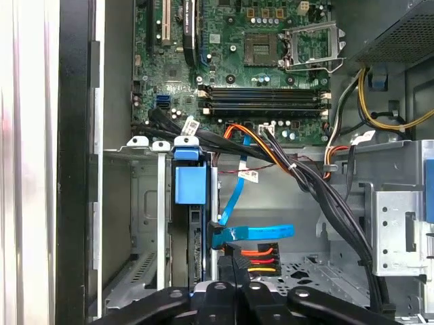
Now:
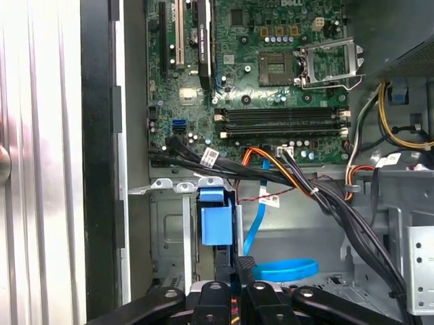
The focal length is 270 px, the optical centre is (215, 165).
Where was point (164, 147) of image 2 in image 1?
[147, 122]
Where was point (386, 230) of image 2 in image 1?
[362, 212]
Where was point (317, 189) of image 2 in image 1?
[294, 164]
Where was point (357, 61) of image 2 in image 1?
[338, 44]
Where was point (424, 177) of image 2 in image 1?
[395, 147]
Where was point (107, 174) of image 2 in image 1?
[82, 126]
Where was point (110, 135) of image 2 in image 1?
[87, 88]
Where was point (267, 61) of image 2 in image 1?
[252, 42]
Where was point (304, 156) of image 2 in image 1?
[285, 136]
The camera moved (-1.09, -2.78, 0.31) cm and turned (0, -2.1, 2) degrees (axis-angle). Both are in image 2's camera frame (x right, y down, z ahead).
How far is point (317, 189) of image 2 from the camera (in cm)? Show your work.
Match in image 1: (294, 164)
Lens distortion: small
Corrected for the turn = (294, 164) rotated by (0, 2.1, -2) degrees = (305, 161)
Parallax in y = 161 − 189 = -28 px
Pixels from centre = 161 − 165 = -4 px
Depth = (focal length × move down − pixels from centre × move ahead) ÷ parallax = (270 × (-2.78) − (-4) × 0.31) ÷ (-28) = (-750.6 − (-1.24)) ÷ (-28) = -749.36 ÷ (-28) = 26.8 cm
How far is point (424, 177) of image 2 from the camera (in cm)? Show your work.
Match in image 1: (395, 147)
Lens distortion: small
Corrected for the turn = (395, 147) rotated by (0, 2.1, -2) degrees = (409, 140)
Parallax in y = 140 − 177 = -37 px
Pixels from centre = 140 − 165 = -25 px
Depth = (focal length × move down − pixels from centre × move ahead) ÷ parallax = (270 × (-2.78) − (-25) × 0.31) ÷ (-37) = (-750.6 − (-7.75)) ÷ (-37) = -742.85 ÷ (-37) = 20.1 cm
